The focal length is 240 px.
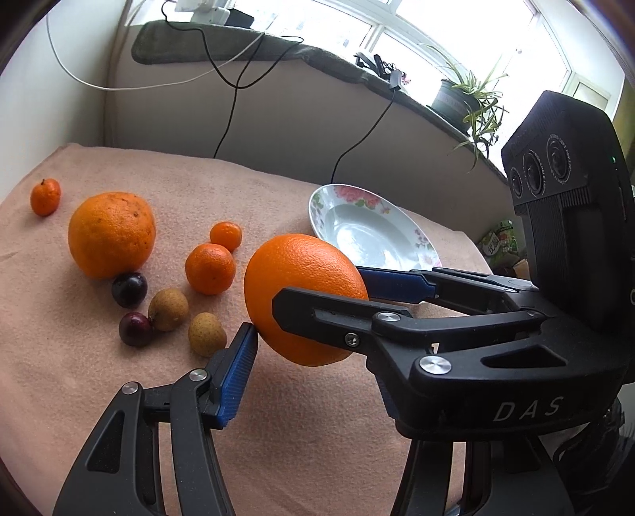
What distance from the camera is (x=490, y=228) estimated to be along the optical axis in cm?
74.6

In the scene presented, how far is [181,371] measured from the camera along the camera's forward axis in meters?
0.125

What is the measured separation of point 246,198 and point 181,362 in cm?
18.9

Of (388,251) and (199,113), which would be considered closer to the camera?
(388,251)

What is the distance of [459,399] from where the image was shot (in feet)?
0.132

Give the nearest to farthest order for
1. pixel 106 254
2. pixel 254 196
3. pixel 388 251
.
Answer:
pixel 106 254 < pixel 254 196 < pixel 388 251

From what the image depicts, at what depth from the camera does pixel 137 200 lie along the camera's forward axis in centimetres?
14.0

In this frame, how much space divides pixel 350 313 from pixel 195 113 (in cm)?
43.8

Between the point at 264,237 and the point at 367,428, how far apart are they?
0.187 m

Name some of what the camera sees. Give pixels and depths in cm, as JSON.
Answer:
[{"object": "pink cloth", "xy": [277, 416], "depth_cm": 13.1}]

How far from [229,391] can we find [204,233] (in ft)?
0.546

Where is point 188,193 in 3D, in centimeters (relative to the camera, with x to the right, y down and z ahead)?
(-13.2, -7.5, 22.8)

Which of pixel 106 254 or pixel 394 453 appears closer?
pixel 106 254

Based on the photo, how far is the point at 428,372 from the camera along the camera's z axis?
44 mm

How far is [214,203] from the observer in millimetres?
233

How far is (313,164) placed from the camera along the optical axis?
0.463m

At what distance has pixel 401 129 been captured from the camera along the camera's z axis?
430 mm

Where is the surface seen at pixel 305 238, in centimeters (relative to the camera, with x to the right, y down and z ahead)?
(-0.4, -1.2, 11.9)
